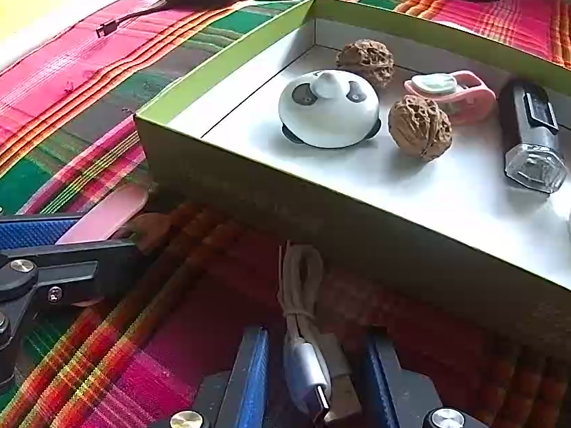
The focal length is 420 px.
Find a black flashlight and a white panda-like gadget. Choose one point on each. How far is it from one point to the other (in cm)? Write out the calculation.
Black flashlight: pixel (530, 138), depth ≈ 16.1 cm
White panda-like gadget: pixel (329, 109), depth ≈ 17.6 cm
Gap across the image ≈ 8.8 cm
Depth gap = 17.6 − 16.1 = 1.5 cm
Straight-line distance = √(gap across the image² + depth gap²) = √(8.8² + 1.5²) = 8.9 cm
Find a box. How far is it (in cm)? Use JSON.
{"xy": [520, 317], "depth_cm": 11.4}
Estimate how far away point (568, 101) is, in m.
0.189
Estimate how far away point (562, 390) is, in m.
0.115
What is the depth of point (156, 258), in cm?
14.9
